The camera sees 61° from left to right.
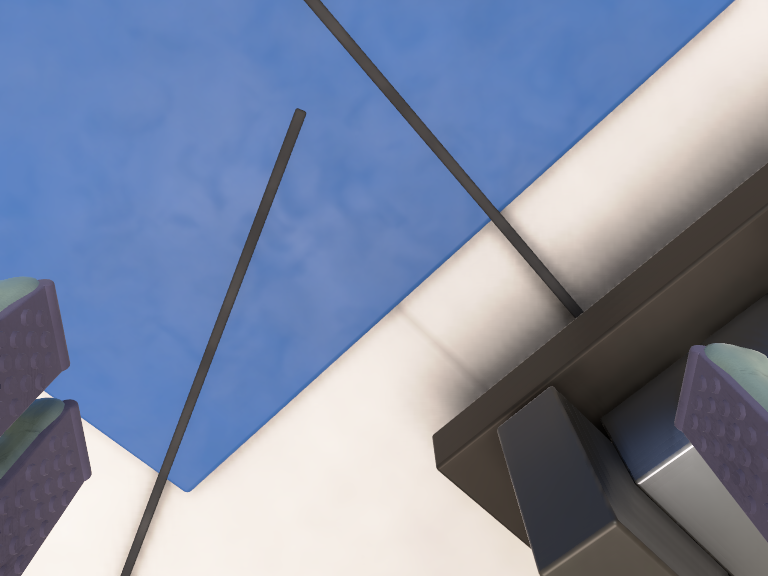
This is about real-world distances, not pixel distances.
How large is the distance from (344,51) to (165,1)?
0.278ft

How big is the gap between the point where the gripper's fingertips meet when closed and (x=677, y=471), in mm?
203

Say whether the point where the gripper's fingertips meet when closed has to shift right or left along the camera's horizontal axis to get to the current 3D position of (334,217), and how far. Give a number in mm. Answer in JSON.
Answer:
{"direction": "left", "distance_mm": 25}

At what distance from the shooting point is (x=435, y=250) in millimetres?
351

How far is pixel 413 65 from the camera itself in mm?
315

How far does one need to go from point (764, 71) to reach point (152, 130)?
30.4 centimetres

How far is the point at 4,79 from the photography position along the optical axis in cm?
31.5

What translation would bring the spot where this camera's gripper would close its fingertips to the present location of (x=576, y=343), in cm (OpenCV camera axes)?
(9.5, 0.8, 19.1)

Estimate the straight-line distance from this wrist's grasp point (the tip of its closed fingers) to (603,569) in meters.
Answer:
0.150

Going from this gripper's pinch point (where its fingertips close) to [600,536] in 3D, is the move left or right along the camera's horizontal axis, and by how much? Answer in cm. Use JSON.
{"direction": "right", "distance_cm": 7.5}

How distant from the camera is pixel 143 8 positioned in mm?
304

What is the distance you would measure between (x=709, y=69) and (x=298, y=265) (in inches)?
9.03

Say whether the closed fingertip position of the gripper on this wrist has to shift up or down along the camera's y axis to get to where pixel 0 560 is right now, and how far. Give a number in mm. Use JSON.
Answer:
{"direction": "down", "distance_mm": 25}

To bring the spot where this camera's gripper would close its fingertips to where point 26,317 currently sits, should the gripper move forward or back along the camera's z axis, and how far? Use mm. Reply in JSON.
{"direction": "back", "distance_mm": 19}

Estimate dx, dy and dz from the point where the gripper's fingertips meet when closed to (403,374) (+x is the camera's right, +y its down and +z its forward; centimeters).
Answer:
(1.2, 3.2, 25.8)

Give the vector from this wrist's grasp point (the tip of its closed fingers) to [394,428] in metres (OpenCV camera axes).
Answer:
(0.007, 0.067, 0.272)

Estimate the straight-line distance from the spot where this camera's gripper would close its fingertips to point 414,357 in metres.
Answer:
0.255

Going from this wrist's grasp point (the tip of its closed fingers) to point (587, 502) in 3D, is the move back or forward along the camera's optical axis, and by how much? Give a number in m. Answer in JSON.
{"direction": "forward", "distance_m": 0.107}

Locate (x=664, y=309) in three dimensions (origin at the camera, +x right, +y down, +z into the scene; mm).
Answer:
(130, 10, 305)

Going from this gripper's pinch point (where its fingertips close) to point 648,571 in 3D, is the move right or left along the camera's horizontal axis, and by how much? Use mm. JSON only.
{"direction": "right", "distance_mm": 94}
